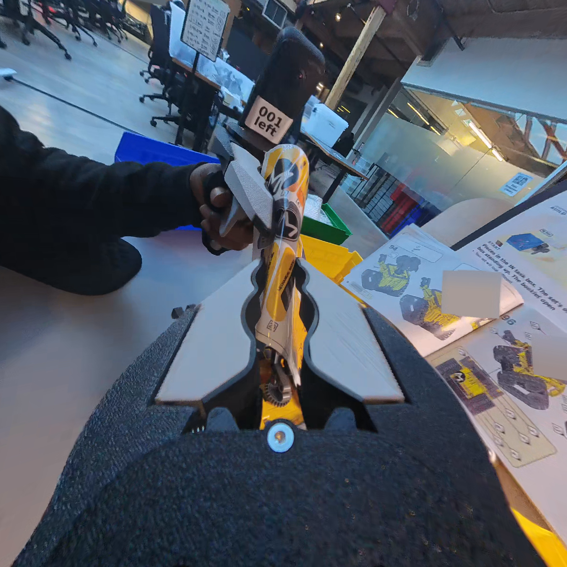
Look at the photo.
(1) The booklet located at (429, 291) — depth?
Solution: About 295 mm
(2) The point at (391, 301) — depth?
Solution: About 308 mm
(3) The sheet located at (280, 276) — depth?
Solution: About 130 mm
(4) The point at (562, 562) — depth?
Solution: About 269 mm
